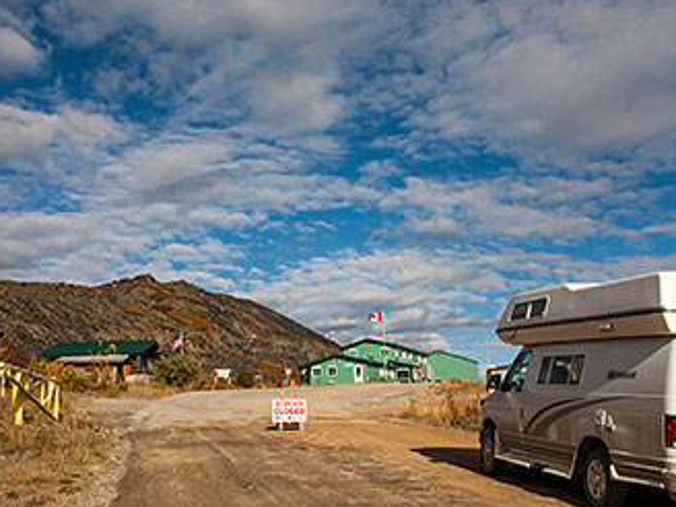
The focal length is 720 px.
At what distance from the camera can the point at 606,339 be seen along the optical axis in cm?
975

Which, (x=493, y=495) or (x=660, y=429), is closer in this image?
(x=660, y=429)

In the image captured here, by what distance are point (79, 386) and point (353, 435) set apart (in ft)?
86.9

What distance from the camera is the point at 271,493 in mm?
10677

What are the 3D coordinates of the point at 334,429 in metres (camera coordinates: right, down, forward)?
(-0.08, 5.60, 22.60)

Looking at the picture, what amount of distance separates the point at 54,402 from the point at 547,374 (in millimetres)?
14407

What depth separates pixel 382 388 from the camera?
5080cm

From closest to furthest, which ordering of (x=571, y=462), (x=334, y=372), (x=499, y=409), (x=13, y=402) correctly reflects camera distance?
(x=571, y=462) < (x=499, y=409) < (x=13, y=402) < (x=334, y=372)

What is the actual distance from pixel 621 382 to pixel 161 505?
6452 millimetres

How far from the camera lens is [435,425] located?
2364 centimetres

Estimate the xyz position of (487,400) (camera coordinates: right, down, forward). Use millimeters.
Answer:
(2840, 2804, 13436)

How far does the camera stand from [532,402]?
11521mm

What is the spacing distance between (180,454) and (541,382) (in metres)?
8.49

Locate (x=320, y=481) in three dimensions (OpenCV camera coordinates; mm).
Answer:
(-279, 3781, 11822)

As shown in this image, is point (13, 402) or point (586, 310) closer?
point (586, 310)

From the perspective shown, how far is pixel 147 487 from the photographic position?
1163cm

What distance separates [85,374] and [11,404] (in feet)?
126

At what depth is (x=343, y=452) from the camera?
52.5 feet

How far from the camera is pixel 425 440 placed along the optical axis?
18759 millimetres

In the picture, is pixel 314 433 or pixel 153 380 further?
pixel 153 380

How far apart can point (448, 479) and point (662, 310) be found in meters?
5.12

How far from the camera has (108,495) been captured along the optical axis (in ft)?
36.0

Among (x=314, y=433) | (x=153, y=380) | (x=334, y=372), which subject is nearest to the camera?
(x=314, y=433)
